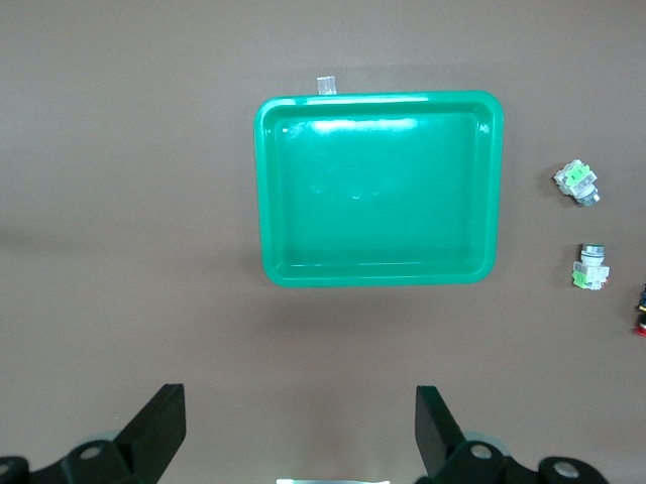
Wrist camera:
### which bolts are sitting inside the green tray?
None, the tray is empty.

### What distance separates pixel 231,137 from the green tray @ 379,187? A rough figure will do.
About 22 centimetres.

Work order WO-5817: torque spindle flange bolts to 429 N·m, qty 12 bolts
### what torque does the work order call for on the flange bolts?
429 N·m

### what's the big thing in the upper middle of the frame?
It's a shallow rectangular green tray with rounded corners.

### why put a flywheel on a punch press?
It stores energy between strokes and releases it during the punch, so a smaller motor can do the job.

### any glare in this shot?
Yes, there are bright reflections on the shiny green surface, mostly near its top edge.

